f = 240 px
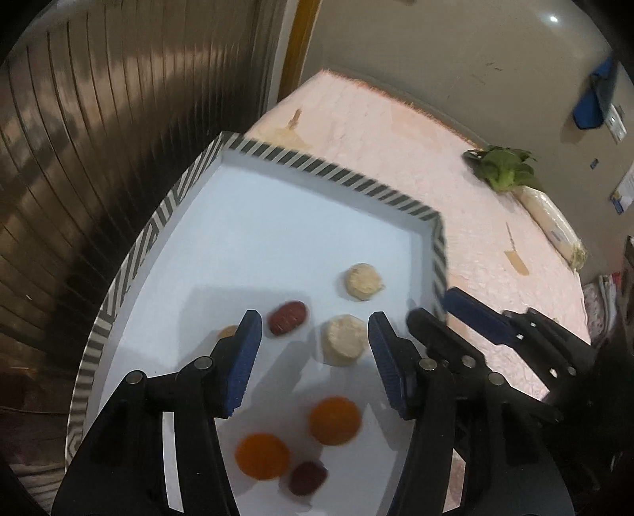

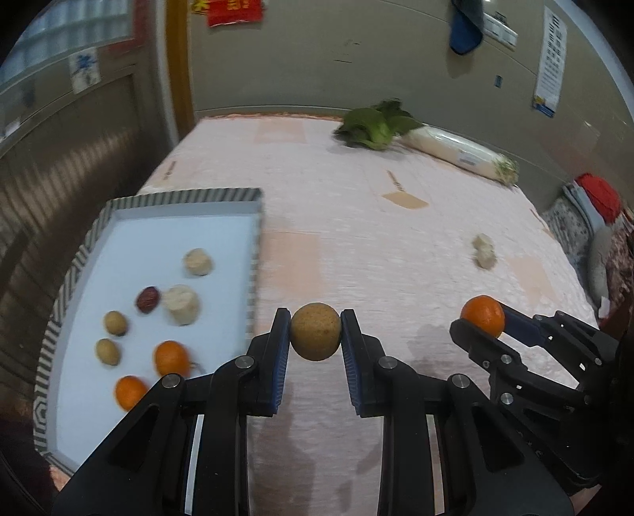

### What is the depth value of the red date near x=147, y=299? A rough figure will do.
Around 7 inches.

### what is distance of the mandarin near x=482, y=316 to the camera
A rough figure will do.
Around 5 inches.

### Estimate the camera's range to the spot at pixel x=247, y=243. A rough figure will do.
Around 10 inches.

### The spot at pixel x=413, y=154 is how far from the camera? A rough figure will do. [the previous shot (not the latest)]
Around 13 inches.

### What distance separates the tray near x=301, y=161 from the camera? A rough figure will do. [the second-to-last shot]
Around 8 inches.

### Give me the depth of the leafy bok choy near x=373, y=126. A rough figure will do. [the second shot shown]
Around 16 inches.

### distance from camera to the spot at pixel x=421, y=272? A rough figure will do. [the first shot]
Around 8 inches.

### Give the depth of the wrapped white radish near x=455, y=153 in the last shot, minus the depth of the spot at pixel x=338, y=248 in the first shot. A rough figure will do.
9 inches.

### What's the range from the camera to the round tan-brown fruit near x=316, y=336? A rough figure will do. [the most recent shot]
Around 4 inches.

